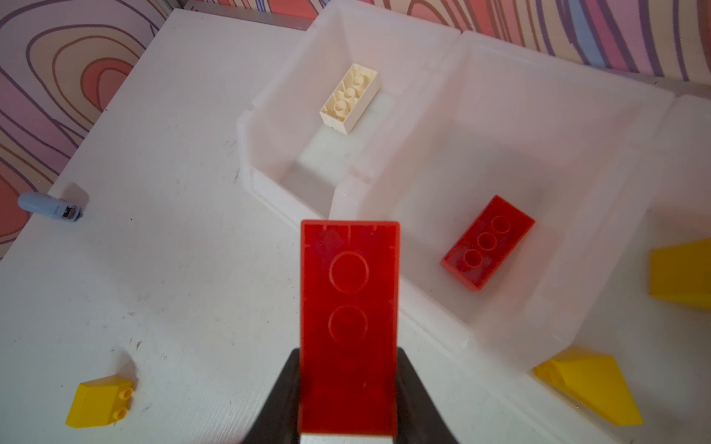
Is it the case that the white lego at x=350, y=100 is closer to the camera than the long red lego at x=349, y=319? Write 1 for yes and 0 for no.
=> 0
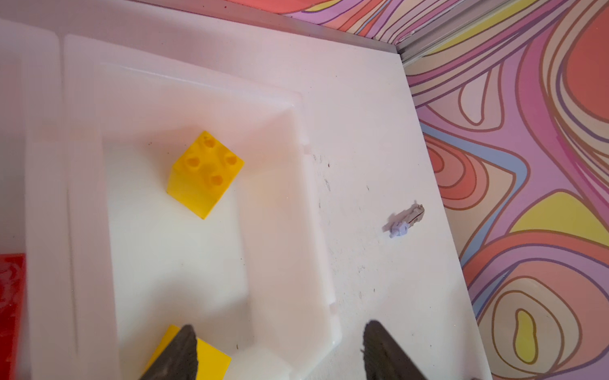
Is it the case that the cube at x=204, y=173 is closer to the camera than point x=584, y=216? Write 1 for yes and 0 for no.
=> 1
